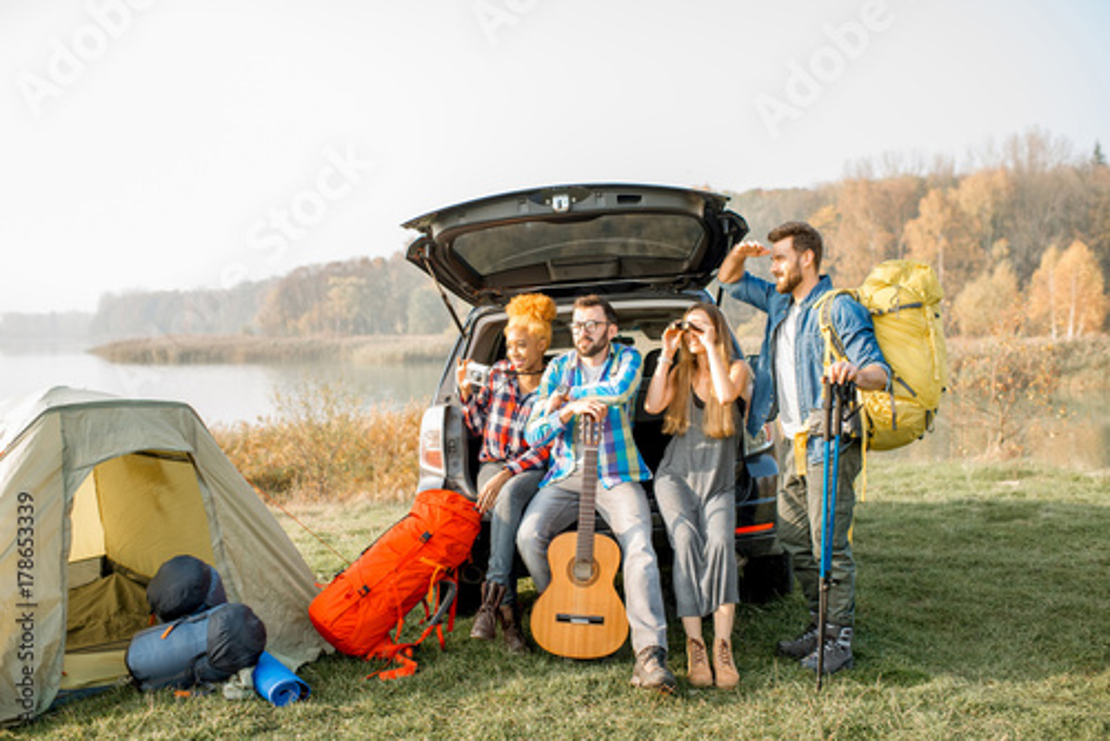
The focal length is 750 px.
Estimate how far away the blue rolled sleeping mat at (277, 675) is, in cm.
252.9
